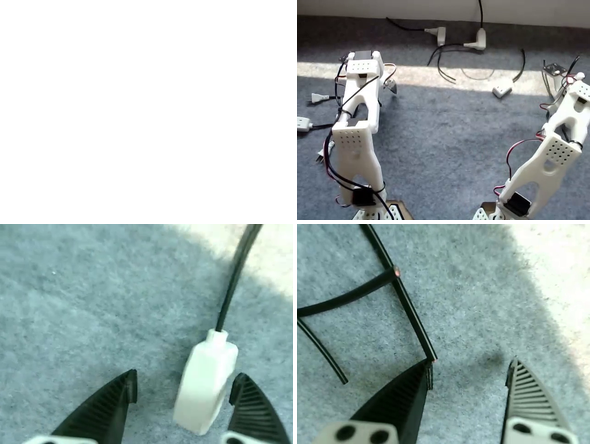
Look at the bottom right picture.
Please verify whether the lens is less than 20 cm from the surface at (394,363).
=> Yes.
Please verify whether the lens is less than 6 cm from the surface at (396,339).
=> No.
Please verify whether the lens is less than 30 cm from the surface at (516,275).
=> Yes.
Please verify whether the lens is less than 6.9 cm from the surface at (329,327).
=> No.
Please verify whether the lens is less than 7.1 cm from the surface at (565,325).
=> No.
Please verify whether the lens is less than 9 cm from the surface at (399,366).
=> No.
Depth estimate for the surface at (328,419), please. Roughly is fine.
=> 17 cm.
Judging from the image, how far is the surface at (565,325) from the surface at (396,339)? Roughly is fine.
=> 10 cm.
